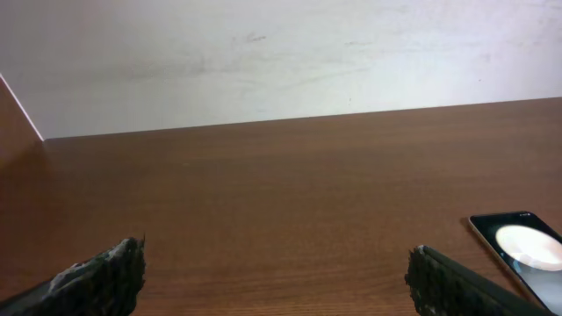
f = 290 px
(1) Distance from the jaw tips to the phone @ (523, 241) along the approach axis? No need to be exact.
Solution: 15 cm forward.
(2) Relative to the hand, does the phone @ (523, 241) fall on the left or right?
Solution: Right, judging by the image.
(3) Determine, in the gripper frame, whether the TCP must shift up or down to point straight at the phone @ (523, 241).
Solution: The gripper should go down.
